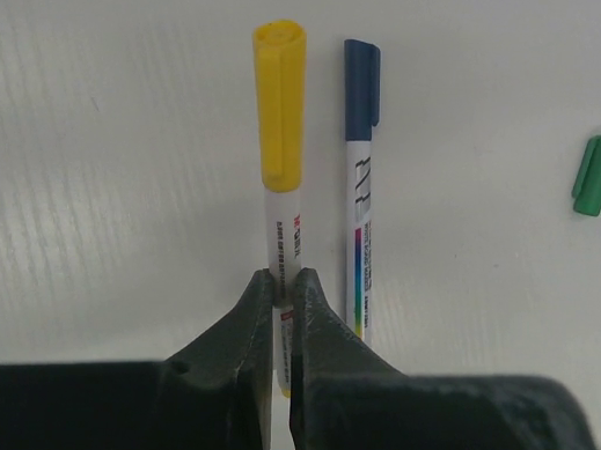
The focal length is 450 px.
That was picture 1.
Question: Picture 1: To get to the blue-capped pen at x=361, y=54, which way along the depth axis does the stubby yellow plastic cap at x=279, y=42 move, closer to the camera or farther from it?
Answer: farther

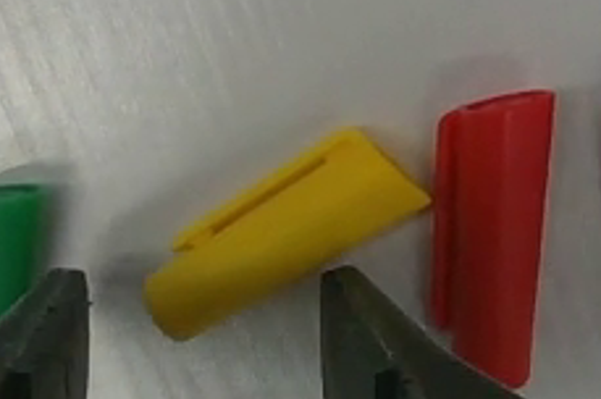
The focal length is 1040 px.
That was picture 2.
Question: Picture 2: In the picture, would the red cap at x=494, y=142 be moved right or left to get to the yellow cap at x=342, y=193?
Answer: left

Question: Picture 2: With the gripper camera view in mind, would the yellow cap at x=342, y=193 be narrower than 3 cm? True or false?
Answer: true

